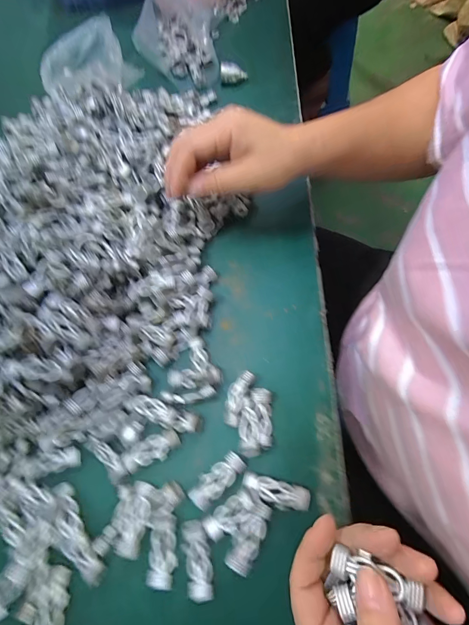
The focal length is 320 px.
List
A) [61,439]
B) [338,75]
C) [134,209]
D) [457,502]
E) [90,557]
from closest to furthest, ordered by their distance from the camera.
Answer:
[457,502] < [90,557] < [61,439] < [134,209] < [338,75]

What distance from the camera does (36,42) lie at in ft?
2.40

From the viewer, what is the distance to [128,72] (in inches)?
18.06

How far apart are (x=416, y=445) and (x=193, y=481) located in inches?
6.47

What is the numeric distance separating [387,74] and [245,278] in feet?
5.80

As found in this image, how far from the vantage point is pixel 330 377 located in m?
0.29

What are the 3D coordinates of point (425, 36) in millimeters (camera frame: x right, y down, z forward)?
(878, -1271, 1430)

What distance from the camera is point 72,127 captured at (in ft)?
1.12

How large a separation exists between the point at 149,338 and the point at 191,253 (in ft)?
0.31

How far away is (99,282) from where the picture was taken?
0.30m

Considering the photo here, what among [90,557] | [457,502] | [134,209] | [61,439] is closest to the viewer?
[457,502]

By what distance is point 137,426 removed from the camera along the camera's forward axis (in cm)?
27.5

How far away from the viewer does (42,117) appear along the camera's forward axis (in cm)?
33.1

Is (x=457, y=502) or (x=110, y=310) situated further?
(x=110, y=310)

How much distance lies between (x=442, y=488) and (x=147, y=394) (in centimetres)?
22.0

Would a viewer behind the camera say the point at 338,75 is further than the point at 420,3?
No

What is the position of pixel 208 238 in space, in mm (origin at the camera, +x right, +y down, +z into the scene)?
(-28, -81, 347)

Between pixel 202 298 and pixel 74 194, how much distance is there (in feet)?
0.52

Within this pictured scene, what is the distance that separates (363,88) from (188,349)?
176.9cm

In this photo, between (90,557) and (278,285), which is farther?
(278,285)

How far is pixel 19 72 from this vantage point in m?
0.59

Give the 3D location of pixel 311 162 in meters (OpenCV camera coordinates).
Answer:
(0.067, -0.132, 0.278)

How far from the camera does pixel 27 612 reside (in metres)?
0.23
